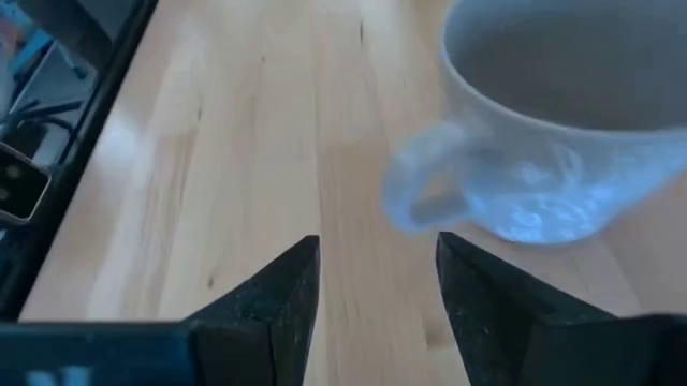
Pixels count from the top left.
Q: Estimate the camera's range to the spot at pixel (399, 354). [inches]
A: 6.2 inches
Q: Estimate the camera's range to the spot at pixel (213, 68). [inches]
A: 12.3 inches
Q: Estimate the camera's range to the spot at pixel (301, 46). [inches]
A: 12.0 inches
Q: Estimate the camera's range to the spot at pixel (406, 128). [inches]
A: 9.0 inches
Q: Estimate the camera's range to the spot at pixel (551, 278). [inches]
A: 6.4 inches
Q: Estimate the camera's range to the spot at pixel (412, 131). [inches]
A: 8.9 inches
